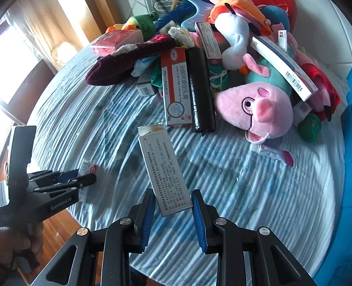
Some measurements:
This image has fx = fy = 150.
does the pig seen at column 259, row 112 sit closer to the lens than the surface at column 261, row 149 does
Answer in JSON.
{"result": true}
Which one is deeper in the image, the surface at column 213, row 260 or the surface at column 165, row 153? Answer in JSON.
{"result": "surface at column 213, row 260"}
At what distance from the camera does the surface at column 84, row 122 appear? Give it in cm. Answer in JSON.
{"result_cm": 28.8}
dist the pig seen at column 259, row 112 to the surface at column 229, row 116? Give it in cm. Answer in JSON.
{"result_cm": 4.7}
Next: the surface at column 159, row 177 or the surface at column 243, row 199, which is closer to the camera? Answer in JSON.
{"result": "surface at column 159, row 177"}
